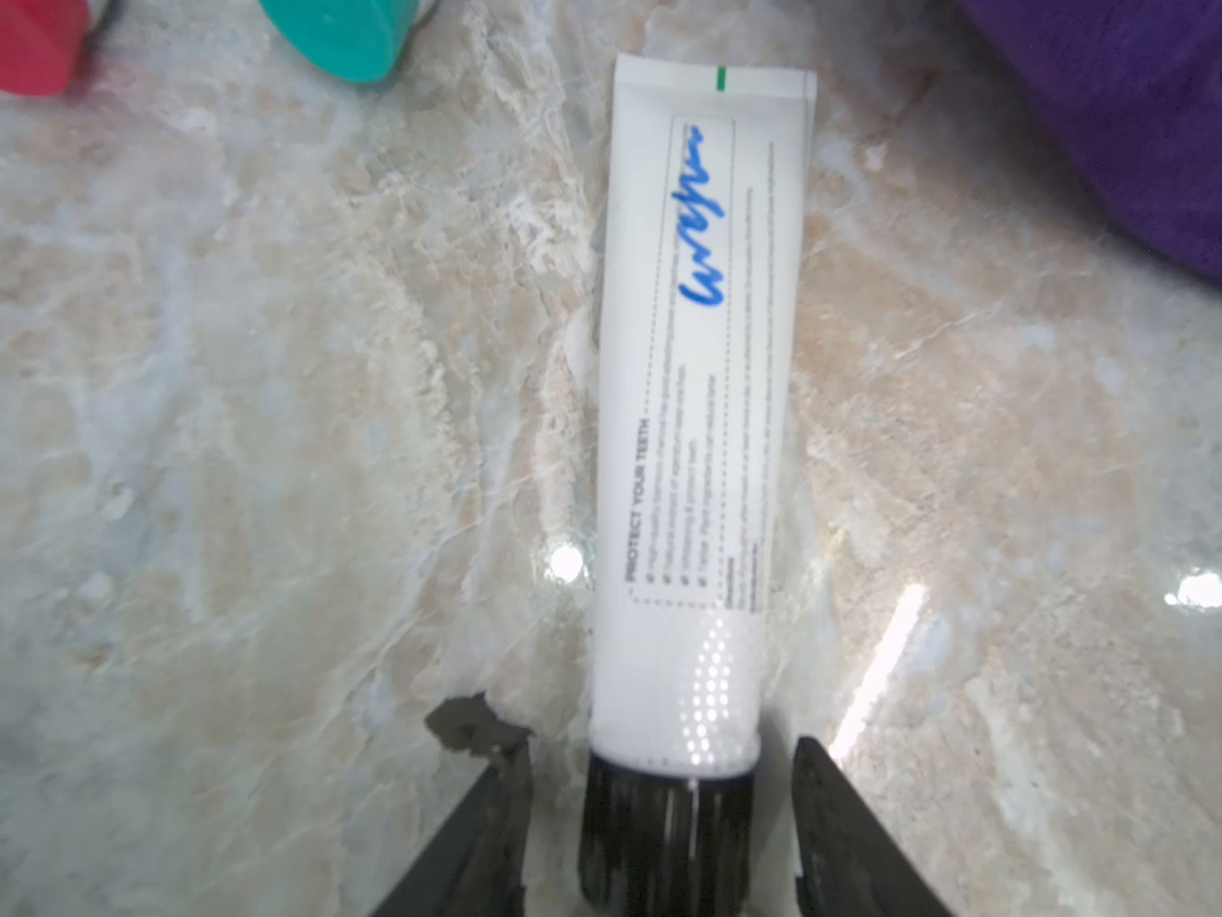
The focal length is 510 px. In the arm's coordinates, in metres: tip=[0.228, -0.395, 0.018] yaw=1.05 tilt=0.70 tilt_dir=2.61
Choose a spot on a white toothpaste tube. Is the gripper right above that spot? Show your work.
White toothpaste tube: pixel (712, 128)
Where the gripper would land: (668, 750)
Offset right in the picture: about 0.009 m
Offset up in the picture: about 0.121 m
Picture right, in the arm's axes = (cos(yaw), sin(yaw)) = (cos(1.05), sin(1.05)) = (0.498, 0.867)
Picture up, in the arm's axes = (-sin(yaw), cos(yaw)) = (-0.867, 0.498)
Move = offset right * picture right + offset up * picture up = 0.009 * (0.498, 0.867) + 0.121 * (-0.867, 0.498) = (-0.100, 0.068) m
Target = tip + move = (0.228, -0.395) + (-0.100, 0.068) = (0.128, -0.327) m
Distance to move = sqrt((-0.100)^2 + 0.068^2) = 0.121 m
Lined up (within 0.02 m)? 0.121 >= 0.02, so no
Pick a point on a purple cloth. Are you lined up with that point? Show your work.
Purple cloth: pixel (1197, 103)
Where the gripper would land: (668, 750)
Offset right in the picture: about 0.092 m
Offset up in the picture: about 0.106 m
Picture right, in the arm's axes = (cos(yaw), sin(yaw)) = (cos(1.05), sin(1.05)) = (0.498, 0.867)
Picture up, in the arm's axes = (-sin(yaw), cos(yaw)) = (-0.867, 0.498)
Move = offset right * picture right + offset up * picture up = 0.092 * (0.498, 0.867) + 0.106 * (-0.867, 0.498) = (-0.046, 0.133) m
Target = tip + move = (0.228, -0.395) + (-0.046, 0.133) = (0.182, -0.262) m
Distance to move = sqrt((-0.046)^2 + 0.133^2) = 0.141 m
Lined up (within 0.02 m)? 0.141 >= 0.02, so no
